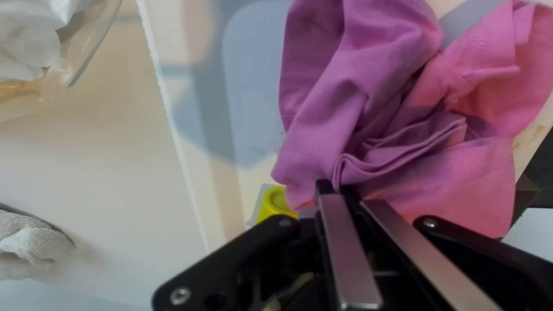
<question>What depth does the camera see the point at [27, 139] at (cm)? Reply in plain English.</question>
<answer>The depth of the point at [27, 139] is 42.4 cm.</answer>
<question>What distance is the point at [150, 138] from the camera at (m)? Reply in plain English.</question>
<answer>In this image, the depth of the point at [150, 138] is roughly 0.422 m.</answer>
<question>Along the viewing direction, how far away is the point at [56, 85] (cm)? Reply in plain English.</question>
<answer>The camera is separated from the point at [56, 85] by 31.8 cm.</answer>
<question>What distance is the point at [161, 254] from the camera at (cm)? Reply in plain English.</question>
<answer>In camera coordinates, the point at [161, 254] has a depth of 58.7 cm.</answer>
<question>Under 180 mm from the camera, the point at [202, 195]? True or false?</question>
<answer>false</answer>
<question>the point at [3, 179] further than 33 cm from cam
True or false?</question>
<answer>true</answer>
